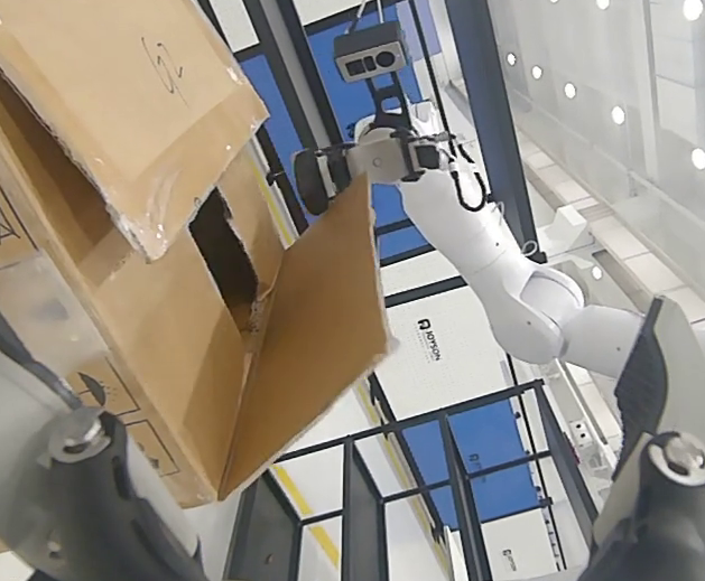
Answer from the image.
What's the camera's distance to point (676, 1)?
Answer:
457.5 centimetres
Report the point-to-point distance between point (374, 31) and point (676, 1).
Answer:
559.4 centimetres
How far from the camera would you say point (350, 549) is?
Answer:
149.5 centimetres
